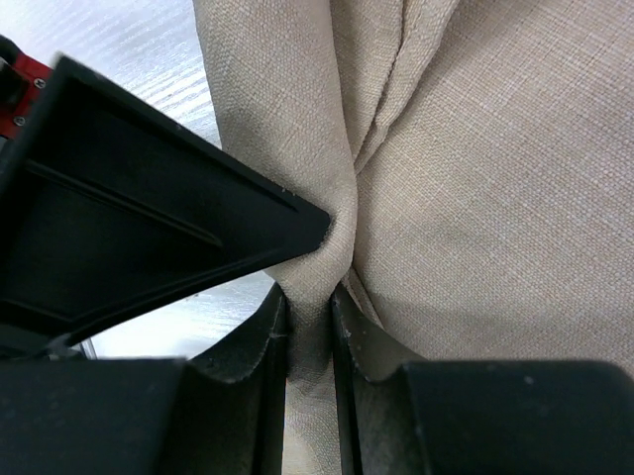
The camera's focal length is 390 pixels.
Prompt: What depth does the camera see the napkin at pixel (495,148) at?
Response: Around 110 mm

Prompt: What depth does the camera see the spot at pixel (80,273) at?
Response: Around 95 mm

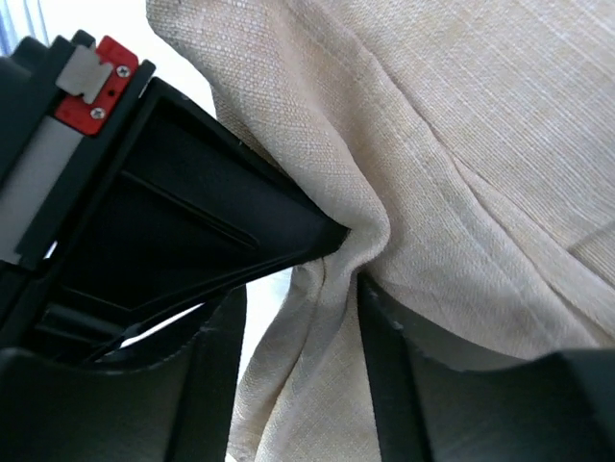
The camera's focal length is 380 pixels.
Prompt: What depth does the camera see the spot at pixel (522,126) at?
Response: Around 105 mm

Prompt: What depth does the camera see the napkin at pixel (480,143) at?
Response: Around 112 mm

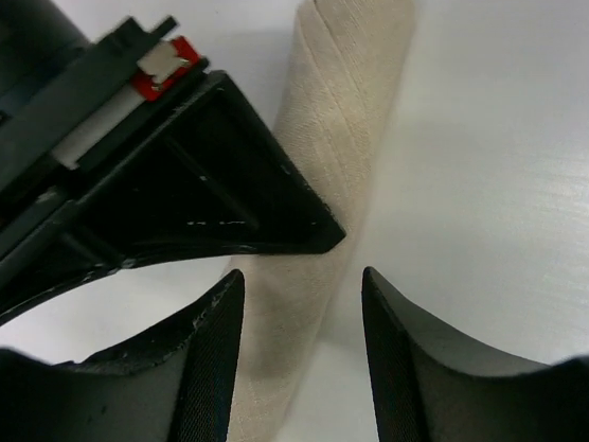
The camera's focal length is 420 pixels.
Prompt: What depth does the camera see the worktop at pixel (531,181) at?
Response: Around 148 mm

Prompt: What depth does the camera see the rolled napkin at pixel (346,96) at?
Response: Around 163 mm

